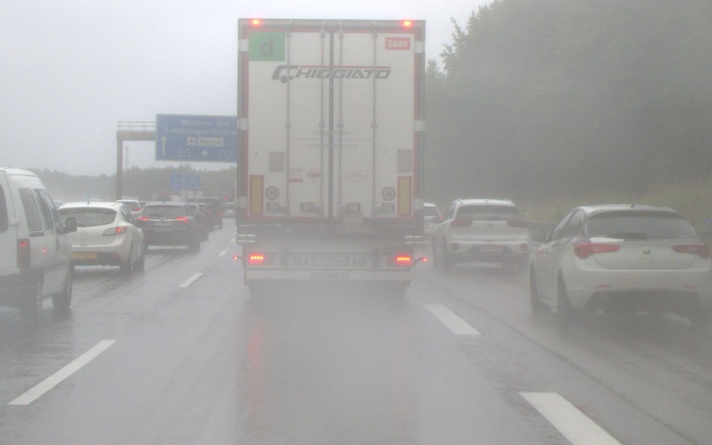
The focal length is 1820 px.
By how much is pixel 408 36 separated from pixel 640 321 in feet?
21.8

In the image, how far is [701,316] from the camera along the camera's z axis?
19.9 m

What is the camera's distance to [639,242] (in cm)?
1999

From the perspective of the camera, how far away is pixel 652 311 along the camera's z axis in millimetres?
19871

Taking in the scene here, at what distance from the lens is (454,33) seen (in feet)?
81.9

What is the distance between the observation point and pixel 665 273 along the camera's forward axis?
19.9m

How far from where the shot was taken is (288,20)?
81.8 ft

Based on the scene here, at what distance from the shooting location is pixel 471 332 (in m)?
20.7

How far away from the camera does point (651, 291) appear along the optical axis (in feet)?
64.5

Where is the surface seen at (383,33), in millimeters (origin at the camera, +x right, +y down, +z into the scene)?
(380, -2573, 24967)

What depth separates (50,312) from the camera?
2137 cm

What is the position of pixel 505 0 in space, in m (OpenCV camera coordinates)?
(2.04, -3.00, 24.88)

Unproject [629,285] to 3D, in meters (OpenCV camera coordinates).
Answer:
(2.99, 0.69, 19.98)
